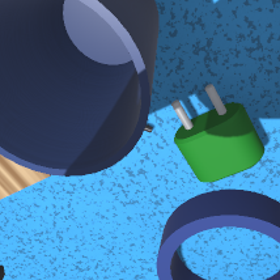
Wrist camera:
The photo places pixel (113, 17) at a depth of 13 cm.
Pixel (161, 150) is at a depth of 25 cm.
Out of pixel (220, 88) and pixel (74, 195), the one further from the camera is pixel (74, 195).
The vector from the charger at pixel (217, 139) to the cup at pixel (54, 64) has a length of 8 cm.
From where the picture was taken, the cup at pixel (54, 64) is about 20 cm away.
